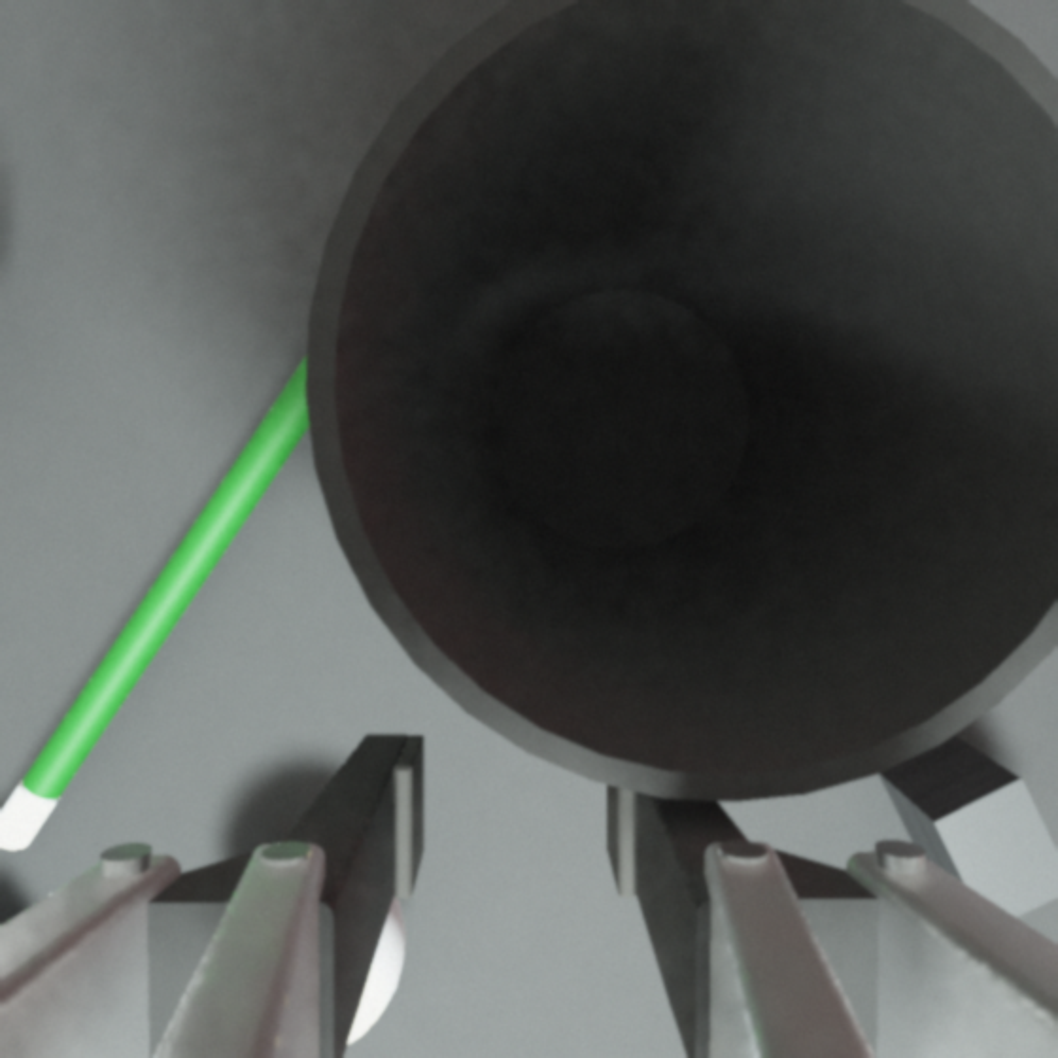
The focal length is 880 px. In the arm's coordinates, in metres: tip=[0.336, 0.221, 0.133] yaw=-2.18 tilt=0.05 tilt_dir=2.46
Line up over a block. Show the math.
Block: at (975, 824)
Spot straight below the gripper: (516, 682)
Gap right in the image: about 0.093 m
Gap up in the image: about -0.022 m
Image right, in the arm's axes = (cos(yaw), sin(yaw)) = (cos(-2.18), sin(-2.18)) = (-0.572, -0.820)
Image up, in the arm's axes = (-sin(yaw), cos(yaw)) = (0.820, -0.572)
Move = gap right * image right + gap up * image up = 0.093 * (-0.572, -0.820) + (-0.022) * (0.820, -0.572) = (-0.071, -0.064) m
Target = tip + move = (0.336, 0.221) + (-0.071, -0.064) = (0.265, 0.157) m
Distance to move = sqrt((-0.071)^2 + (-0.064)^2) = 0.096 m
Already lined up (within 0.02 m)? 0.096 >= 0.02, so no
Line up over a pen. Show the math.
Pen: at (157, 614)
Spot straight below the gripper: (516, 682)
Gap right in the image: about -0.078 m
Gap up in the image: about 0.017 m
Image right, in the arm's axes = (cos(yaw), sin(yaw)) = (cos(-2.18), sin(-2.18)) = (-0.572, -0.820)
Image up, in the arm's axes = (-sin(yaw), cos(yaw)) = (0.820, -0.572)
Move = gap right * image right + gap up * image up = -0.078 * (-0.572, -0.820) + 0.017 * (0.820, -0.572) = (0.059, 0.054) m
Target = tip + move = (0.336, 0.221) + (0.059, 0.054) = (0.395, 0.275) m
Distance to move = sqrt(0.059^2 + 0.054^2) = 0.080 m
Already lined up (within 0.02 m)? 0.080 >= 0.02, so no
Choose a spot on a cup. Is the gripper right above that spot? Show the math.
Cup: at (705, 384)
Spot straight below the gripper: (516, 682)
Gap right in the image: about 0.042 m
Gap up in the image: about 0.068 m
Image right, in the arm's axes = (cos(yaw), sin(yaw)) = (cos(-2.18), sin(-2.18)) = (-0.572, -0.820)
Image up, in the arm's axes = (-sin(yaw), cos(yaw)) = (0.820, -0.572)
Move = gap right * image right + gap up * image up = 0.042 * (-0.572, -0.820) + 0.068 * (0.820, -0.572) = (0.032, -0.073) m
Target = tip + move = (0.336, 0.221) + (0.032, -0.073) = (0.368, 0.148) m
Distance to move = sqrt(0.032^2 + (-0.073)^2) = 0.080 m
Lined up (within 0.02 m)? 0.080 >= 0.02, so no
